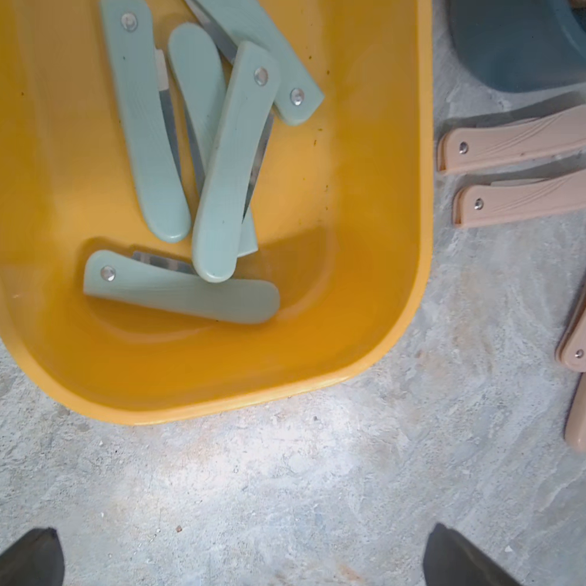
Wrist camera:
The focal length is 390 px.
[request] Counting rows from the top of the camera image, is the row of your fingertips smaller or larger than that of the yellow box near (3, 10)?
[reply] larger
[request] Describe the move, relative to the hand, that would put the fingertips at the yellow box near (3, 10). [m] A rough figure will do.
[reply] 0.10 to the left; 0.12 up; 0.13 forward
